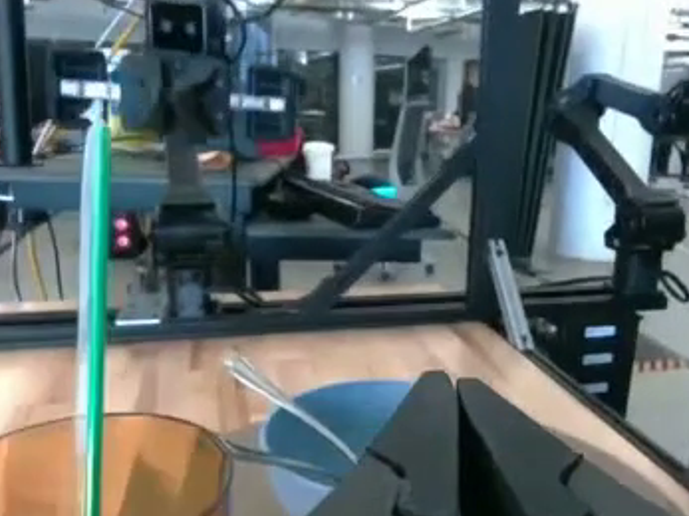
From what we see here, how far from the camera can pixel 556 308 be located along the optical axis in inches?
33.12

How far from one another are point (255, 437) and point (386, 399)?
9.7cm

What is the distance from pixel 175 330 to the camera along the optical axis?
2.086 feet

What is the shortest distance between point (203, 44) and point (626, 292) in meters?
0.64

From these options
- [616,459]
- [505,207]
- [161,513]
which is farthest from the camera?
[505,207]

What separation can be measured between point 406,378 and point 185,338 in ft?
0.72

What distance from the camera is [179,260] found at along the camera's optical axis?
72.5cm

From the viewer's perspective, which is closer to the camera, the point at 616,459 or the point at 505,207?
the point at 616,459

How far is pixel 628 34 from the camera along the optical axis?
11.538 feet

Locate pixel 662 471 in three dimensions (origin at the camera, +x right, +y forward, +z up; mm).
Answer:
(220, 418, -148)

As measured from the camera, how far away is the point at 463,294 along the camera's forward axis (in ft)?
2.41

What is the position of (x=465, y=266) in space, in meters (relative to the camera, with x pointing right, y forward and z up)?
(0.155, 0.807, -0.012)

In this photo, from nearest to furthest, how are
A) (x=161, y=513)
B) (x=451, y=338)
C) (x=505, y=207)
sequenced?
(x=161, y=513), (x=451, y=338), (x=505, y=207)

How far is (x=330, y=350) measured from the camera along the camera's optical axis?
1.947 ft

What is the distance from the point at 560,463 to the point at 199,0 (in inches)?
19.80

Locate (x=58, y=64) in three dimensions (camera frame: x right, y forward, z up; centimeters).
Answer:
(-23.0, 55.1, 15.6)

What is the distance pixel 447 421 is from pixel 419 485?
0.02 m

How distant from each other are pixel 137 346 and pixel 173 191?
182mm

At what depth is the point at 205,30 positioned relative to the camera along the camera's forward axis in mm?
510

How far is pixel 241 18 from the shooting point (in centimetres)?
52.6

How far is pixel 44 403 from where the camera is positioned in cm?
50.5

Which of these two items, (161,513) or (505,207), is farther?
(505,207)
